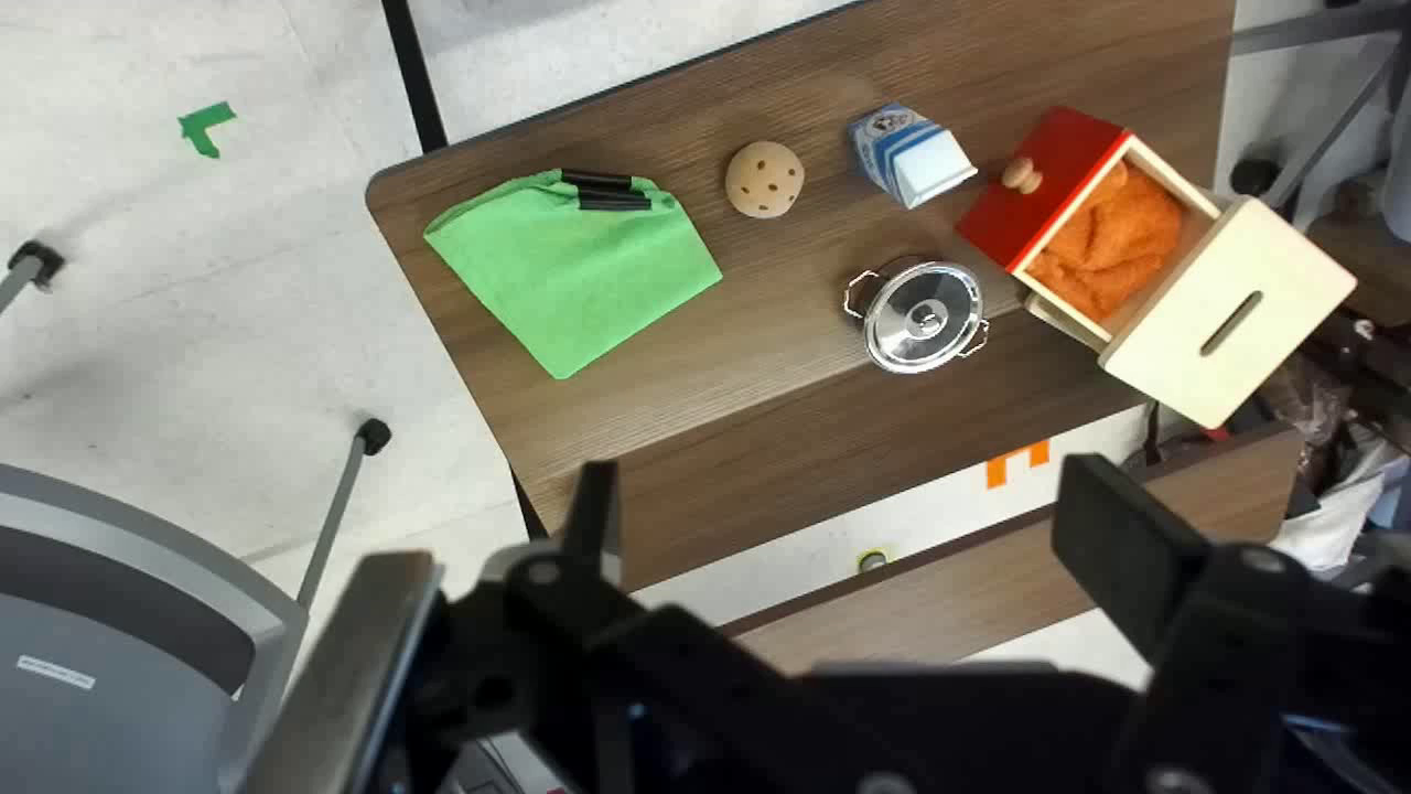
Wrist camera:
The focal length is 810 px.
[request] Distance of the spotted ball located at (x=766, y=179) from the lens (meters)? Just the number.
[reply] 0.51
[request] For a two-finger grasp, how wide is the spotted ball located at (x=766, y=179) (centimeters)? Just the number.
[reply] 5
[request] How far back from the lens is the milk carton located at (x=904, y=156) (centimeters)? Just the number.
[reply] 47
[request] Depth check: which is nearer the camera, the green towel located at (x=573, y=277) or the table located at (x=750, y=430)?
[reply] green towel
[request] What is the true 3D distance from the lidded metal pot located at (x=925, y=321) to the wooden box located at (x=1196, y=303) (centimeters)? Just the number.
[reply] 19
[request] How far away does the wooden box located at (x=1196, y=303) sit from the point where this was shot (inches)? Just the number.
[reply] 23
